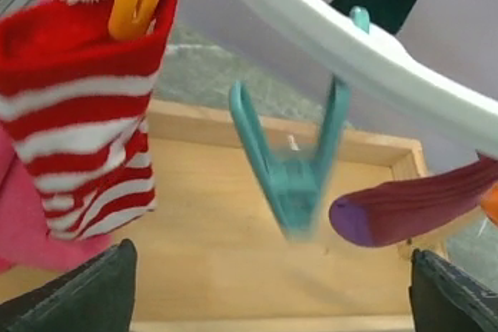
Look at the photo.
If a marble started at the red-and-white striped sock @ (x=70, y=88) and rolled straight toward the left edge of the photo, would it cross the photo's centre line?
Answer: no
If the camera had to face away from the red-and-white striped sock @ (x=70, y=88), which way would it rotate, right or left?
Answer: right
